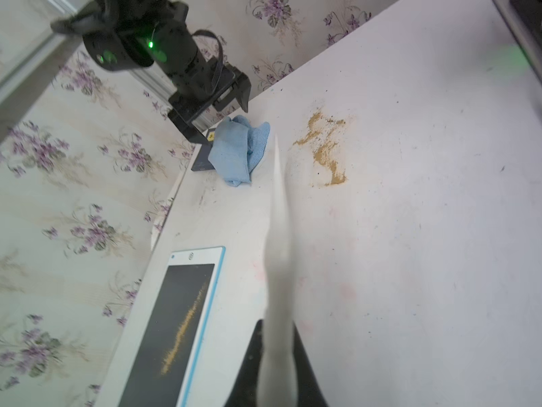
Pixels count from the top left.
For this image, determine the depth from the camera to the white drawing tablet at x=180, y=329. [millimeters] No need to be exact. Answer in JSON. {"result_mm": 377}
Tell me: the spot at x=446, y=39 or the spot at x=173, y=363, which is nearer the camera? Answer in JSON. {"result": "spot at x=446, y=39"}
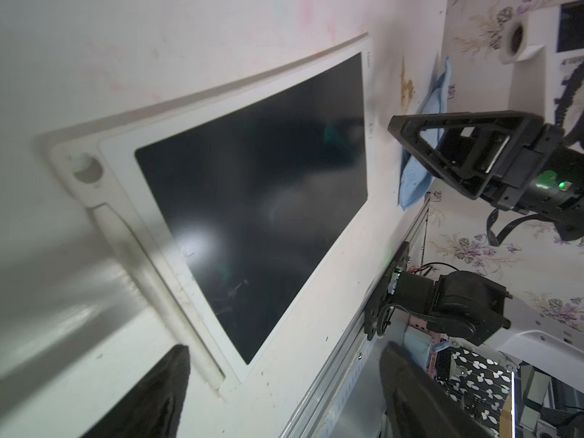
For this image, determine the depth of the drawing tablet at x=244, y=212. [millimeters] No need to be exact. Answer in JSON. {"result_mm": 142}
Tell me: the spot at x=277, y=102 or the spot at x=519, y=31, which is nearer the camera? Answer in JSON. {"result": "spot at x=277, y=102"}
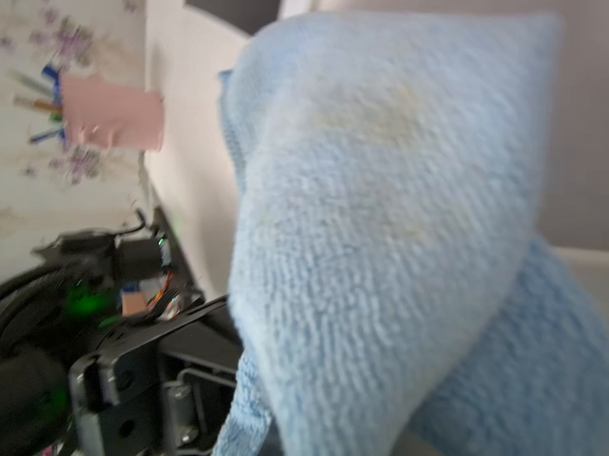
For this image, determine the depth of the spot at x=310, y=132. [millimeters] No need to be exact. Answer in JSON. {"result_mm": 61}
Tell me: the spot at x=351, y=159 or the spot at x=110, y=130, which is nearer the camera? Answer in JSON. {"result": "spot at x=351, y=159"}
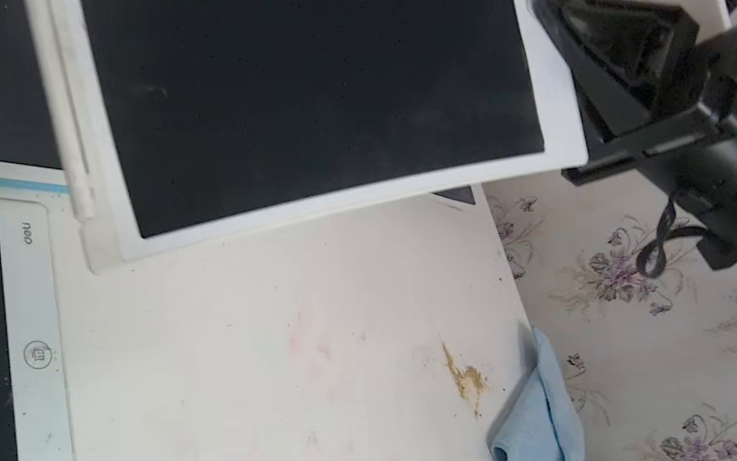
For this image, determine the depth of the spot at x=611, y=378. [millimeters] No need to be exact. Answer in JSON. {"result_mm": 788}
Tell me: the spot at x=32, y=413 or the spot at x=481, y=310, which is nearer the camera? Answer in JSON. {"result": "spot at x=32, y=413"}
